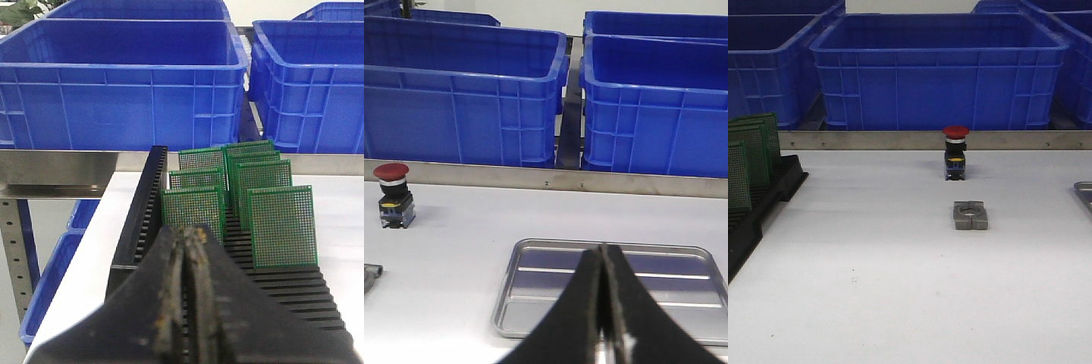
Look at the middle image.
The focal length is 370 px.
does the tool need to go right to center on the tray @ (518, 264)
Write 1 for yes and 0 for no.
0
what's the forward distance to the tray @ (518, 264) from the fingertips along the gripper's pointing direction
About 10.2 in
